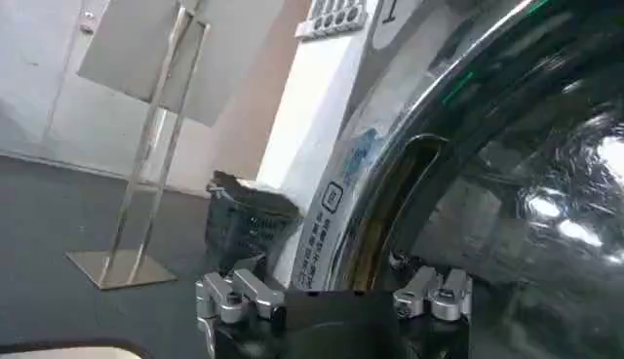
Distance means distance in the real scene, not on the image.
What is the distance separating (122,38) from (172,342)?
986mm

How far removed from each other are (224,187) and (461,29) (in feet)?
4.562

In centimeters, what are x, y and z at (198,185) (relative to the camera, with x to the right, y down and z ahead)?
(-114.5, 1.8, 313.7)

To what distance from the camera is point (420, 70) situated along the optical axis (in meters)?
0.203

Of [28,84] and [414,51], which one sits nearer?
[414,51]

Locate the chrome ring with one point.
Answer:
(439,127)

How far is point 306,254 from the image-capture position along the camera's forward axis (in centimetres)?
25.8

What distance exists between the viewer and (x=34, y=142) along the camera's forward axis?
7.913ft

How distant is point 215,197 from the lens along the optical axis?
5.004 feet

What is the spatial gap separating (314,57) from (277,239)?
105.1cm

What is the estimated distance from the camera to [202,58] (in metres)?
1.318

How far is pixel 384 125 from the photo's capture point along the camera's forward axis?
220 mm

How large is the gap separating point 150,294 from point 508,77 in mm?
1270

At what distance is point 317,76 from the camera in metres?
1.789

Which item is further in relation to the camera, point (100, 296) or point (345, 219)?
point (100, 296)

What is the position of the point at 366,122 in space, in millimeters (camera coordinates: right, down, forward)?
(39, -46, 240)

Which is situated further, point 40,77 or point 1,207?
point 40,77

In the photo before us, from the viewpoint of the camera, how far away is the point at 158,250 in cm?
156.5
